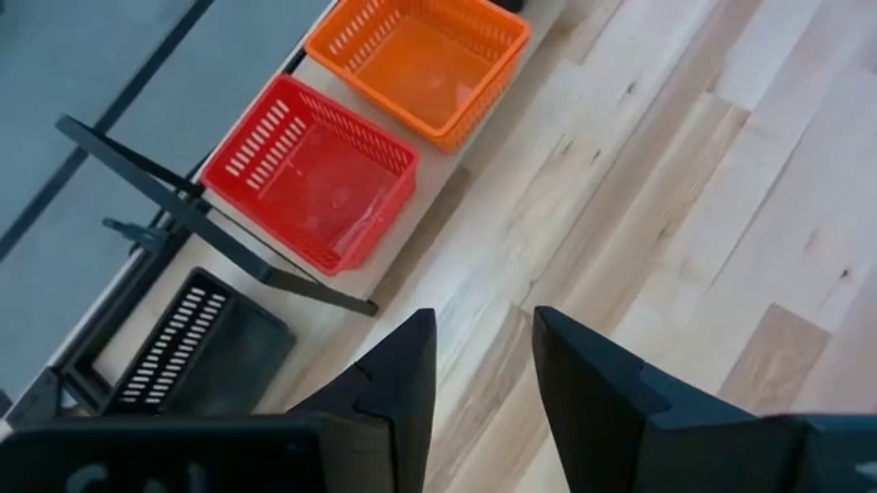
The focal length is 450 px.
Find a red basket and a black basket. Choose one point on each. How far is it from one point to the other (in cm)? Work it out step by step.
Red basket: at (309, 169), depth ≈ 40.9 cm
Black basket: at (217, 347), depth ≈ 43.0 cm
Offset in the image plane ≈ 19.5 cm
Depth offset = 43.0 - 40.9 = 2.1 cm
Straight-line distance = sqrt(offset in the image plane^2 + depth offset^2) = sqrt(19.5^2 + 2.1^2) = 19.6 cm
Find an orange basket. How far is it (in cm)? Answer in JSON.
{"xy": [425, 54], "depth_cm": 41.0}
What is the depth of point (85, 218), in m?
1.568
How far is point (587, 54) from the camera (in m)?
0.441
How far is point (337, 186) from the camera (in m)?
0.401
